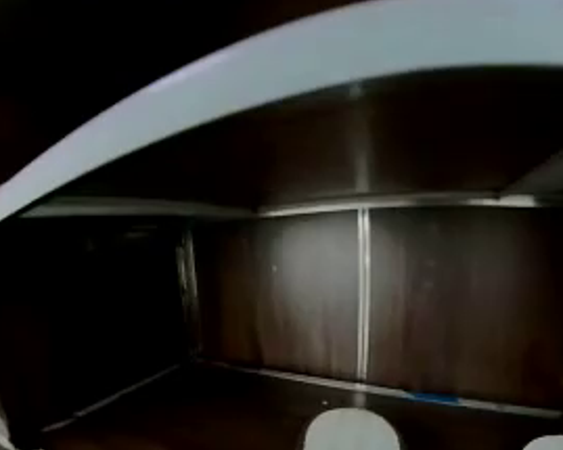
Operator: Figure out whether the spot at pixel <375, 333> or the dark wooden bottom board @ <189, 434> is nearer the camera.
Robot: the dark wooden bottom board @ <189, 434>
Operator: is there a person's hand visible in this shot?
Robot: No, none visible.
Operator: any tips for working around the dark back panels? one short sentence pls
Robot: Move in slowly and avoid scraping the panels or catching on the strips between them.
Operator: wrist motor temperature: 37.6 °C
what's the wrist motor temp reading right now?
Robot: 37.6 °C
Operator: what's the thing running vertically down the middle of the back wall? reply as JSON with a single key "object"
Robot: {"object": "thin shiny metallic-looking strip"}
